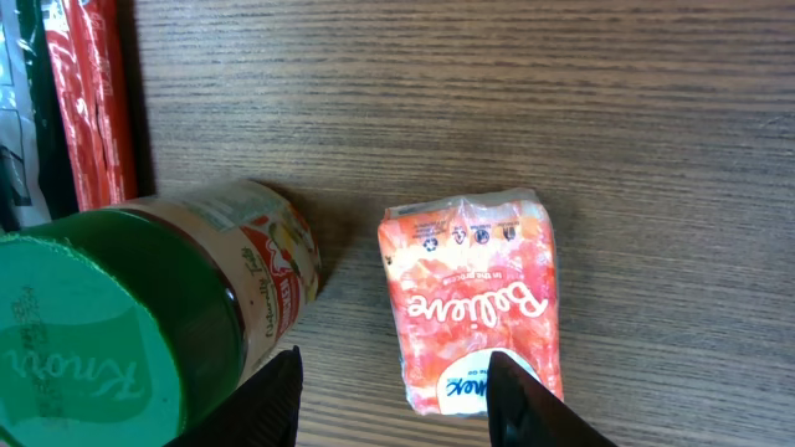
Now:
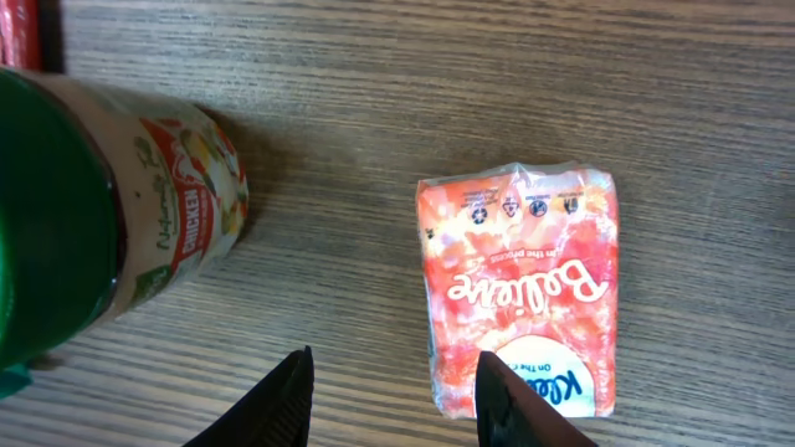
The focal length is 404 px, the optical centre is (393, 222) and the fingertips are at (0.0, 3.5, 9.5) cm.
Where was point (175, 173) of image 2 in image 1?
[272, 270]
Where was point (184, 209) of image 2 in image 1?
[281, 298]
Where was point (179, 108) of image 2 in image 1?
[261, 198]
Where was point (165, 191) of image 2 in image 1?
[268, 290]
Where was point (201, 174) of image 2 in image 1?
[289, 262]
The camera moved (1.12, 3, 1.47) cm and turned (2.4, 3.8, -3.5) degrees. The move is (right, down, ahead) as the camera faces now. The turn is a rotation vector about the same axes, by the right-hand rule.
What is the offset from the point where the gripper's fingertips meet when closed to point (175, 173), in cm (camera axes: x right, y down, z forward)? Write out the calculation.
Match in image 1: (272, 270)
Lens distortion: small
Without the rotation = (272, 270) rotated by (-2.4, -3.8, 3.5) degrees = (238, 280)
Disparity in y = 280 - 173 = 107 px
Pixels from centre = 280 - 222 = 58 px
Depth = (focal length * move down - pixels from centre * move ahead) / disparity = (404 * 3 - 58 * 1.47) / 107 = (1212 - 85.26) / 107 = 1126.74 / 107 = 10.5 cm
Right of the camera = (x - centre x) * depth / focal length = (175 - 393) * 10.5 / 404 = -5.7 cm
Down from the camera = (y - centre y) * depth / focal length = (173 - 222) * 10.5 / 404 = -1.3 cm
Offset = (right, down, depth) - fingertips = (-5.7, -1.3, 10.5) - (0.0, 3.5, 9.5) = (-5.7, -4.8, 1.0) cm
Would the fingertips close on that exact spot? no
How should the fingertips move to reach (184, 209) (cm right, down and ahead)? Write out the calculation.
Match in image 1: (281, 298)
Lens distortion: small
Without the rotation = (281, 298) rotated by (-2.4, -3.8, 3.5) degrees = (245, 309)
Disparity in y = 309 - 209 = 100 px
Pixels from centre = 309 - 222 = 87 px
Depth = (focal length * move down - pixels from centre * move ahead) / disparity = (404 * 3 - 87 * 1.47) / 100 = (1212 - 127.89) / 100 = 1084.11 / 100 = 10.8 cm
Right of the camera = (x - centre x) * depth / focal length = (184 - 393) * 10.8 / 404 = -5.6 cm
Down from the camera = (y - centre y) * depth / focal length = (209 - 222) * 10.8 / 404 = -0.3 cm
Offset = (right, down, depth) - fingertips = (-5.6, -0.3, 10.8) - (0.0, 3.5, 9.5) = (-5.6, -3.8, 1.3) cm
Would the fingertips close on that exact spot? no
